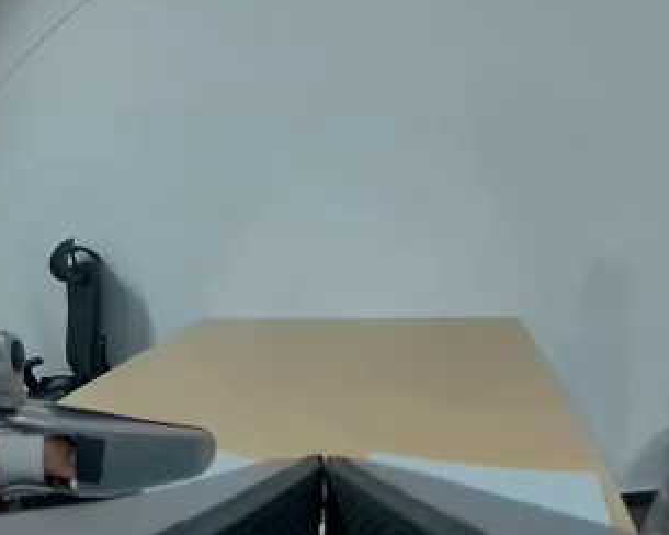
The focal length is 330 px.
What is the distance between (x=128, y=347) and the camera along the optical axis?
1.237m

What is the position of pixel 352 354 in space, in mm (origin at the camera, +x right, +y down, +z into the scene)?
(40, 193, 719)

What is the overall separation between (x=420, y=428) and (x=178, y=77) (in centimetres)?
115.4

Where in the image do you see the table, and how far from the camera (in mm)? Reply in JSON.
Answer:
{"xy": [369, 365], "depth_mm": 662}

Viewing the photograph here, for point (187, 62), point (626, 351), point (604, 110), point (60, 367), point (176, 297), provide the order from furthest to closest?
1. point (60, 367)
2. point (176, 297)
3. point (187, 62)
4. point (626, 351)
5. point (604, 110)

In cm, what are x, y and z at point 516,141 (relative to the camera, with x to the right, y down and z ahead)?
(43.9, -31.0, 72.5)

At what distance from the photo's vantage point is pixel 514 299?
2.615 feet

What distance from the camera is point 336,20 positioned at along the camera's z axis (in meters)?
0.772

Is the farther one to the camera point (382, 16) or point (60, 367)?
point (60, 367)

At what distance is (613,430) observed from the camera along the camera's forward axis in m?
0.749

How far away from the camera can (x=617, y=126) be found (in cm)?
63.7

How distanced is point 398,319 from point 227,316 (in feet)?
1.835

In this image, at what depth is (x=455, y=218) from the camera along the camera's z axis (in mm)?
807

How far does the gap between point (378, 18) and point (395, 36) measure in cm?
6.8

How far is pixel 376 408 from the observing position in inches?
20.08

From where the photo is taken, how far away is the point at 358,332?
0.838 m

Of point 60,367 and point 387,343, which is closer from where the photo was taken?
point 387,343

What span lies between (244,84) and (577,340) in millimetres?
1166
